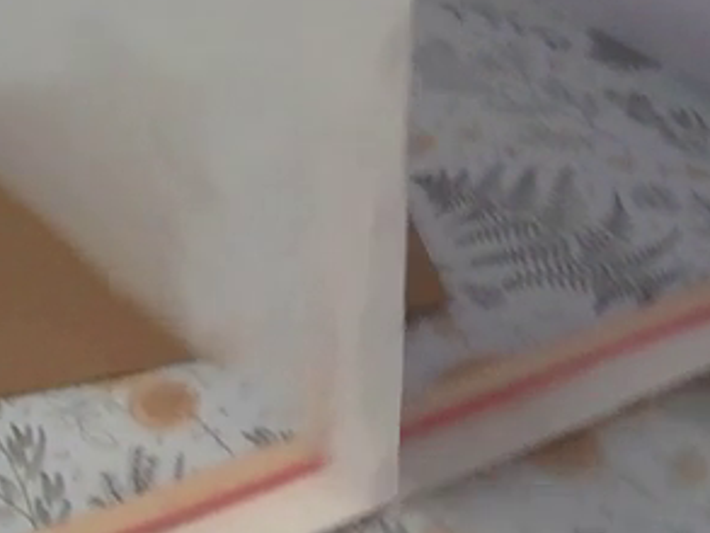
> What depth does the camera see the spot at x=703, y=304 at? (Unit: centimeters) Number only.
46.7
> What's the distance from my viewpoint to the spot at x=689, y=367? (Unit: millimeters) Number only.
455
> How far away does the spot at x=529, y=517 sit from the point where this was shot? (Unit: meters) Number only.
0.408
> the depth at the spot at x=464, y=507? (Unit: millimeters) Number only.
413
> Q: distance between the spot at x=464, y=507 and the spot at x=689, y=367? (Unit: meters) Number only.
0.121
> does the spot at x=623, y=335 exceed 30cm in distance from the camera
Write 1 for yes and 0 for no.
1
